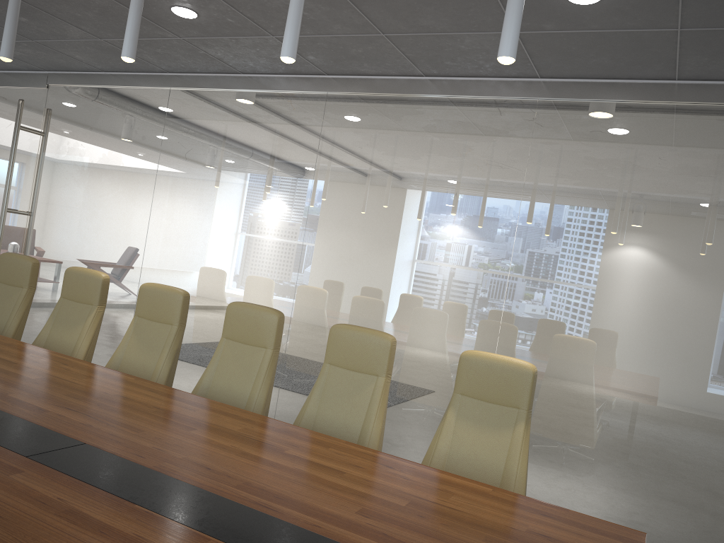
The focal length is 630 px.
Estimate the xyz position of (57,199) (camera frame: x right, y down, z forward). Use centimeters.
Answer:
(-367, -86, 756)

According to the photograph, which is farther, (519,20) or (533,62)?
(533,62)

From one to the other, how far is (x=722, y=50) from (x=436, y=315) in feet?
9.22

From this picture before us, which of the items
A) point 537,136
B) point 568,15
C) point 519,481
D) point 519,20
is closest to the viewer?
point 519,20

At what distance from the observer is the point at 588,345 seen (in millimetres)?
4842

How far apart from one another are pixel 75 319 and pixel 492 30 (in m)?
3.68

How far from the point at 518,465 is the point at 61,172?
21.5 feet

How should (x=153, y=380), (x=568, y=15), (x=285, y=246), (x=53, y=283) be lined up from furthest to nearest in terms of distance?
1. (x=53, y=283)
2. (x=285, y=246)
3. (x=153, y=380)
4. (x=568, y=15)

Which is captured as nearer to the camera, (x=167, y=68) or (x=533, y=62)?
(x=533, y=62)

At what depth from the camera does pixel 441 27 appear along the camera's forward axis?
4381 mm

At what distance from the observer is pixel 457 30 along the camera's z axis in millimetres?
4381

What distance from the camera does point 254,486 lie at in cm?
233

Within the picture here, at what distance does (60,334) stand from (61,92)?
4.18 meters

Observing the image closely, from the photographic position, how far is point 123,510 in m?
1.96

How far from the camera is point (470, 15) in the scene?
4106mm

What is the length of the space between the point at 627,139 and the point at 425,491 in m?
3.43

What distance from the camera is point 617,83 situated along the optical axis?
4.84 meters

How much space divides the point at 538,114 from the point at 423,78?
3.56 ft

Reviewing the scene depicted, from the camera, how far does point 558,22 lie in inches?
157

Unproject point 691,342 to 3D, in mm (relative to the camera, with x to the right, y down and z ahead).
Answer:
(2387, 514, 4537)

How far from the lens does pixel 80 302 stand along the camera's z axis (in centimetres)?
477

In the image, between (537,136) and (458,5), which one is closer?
(458,5)

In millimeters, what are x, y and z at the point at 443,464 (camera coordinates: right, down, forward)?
(444, 1048, 3411)
